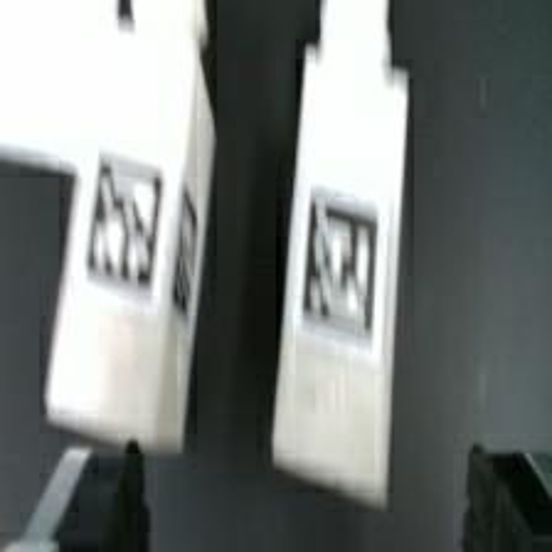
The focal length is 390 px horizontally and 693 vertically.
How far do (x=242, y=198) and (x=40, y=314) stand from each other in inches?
2.95

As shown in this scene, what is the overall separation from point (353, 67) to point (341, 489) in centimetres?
7.7

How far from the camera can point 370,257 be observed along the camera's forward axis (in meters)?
0.11

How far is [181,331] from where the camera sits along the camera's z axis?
12.2 cm

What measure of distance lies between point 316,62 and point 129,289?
65 mm

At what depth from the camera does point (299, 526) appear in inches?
5.12

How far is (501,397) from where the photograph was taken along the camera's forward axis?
0.14 meters

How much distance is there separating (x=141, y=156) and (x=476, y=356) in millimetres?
117

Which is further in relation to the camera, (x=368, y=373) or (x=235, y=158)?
(x=235, y=158)

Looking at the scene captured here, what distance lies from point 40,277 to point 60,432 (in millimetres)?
32

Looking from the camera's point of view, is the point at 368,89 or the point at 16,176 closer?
the point at 368,89

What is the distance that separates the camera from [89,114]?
0.368 ft

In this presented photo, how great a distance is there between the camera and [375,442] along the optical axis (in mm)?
103

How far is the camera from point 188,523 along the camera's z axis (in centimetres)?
13.0

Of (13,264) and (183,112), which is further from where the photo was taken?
(13,264)

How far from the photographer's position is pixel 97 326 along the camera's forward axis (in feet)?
0.35

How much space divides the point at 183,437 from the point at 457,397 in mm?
95

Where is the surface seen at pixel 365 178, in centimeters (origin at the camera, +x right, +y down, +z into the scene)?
(2.5, -1.5, 11.2)

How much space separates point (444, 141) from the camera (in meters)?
0.15

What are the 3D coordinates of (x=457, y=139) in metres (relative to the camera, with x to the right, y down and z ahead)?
(0.066, -0.028, 0.146)

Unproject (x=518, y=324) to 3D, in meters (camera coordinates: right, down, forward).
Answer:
(0.084, 0.010, 0.138)
